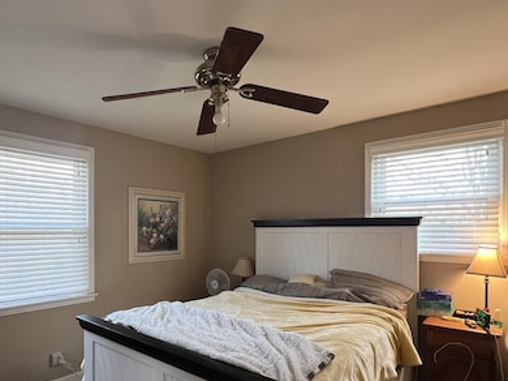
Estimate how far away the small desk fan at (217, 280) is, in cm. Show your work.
Endpoints: (216, 268), (216, 295)
Real size ~ 31.0 cm
Size in the image = 295 - 268 = 27 px
Focal length ~ 340 px
Depth = focal length * real size / size in the image = 340 * 31.0 / 27 = 390.4 cm
